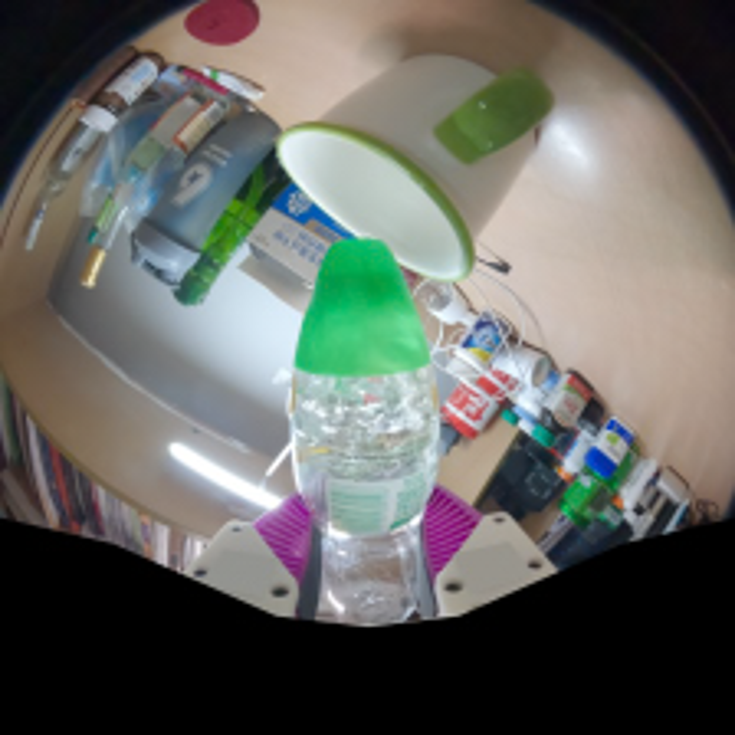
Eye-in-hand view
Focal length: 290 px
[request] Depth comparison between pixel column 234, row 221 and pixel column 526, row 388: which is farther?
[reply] pixel column 526, row 388
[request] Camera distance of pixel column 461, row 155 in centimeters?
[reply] 6.5 centimeters
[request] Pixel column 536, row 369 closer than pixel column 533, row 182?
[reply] no
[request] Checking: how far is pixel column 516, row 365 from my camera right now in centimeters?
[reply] 39.5 centimeters
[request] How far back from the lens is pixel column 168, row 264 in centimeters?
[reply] 23.9 centimeters
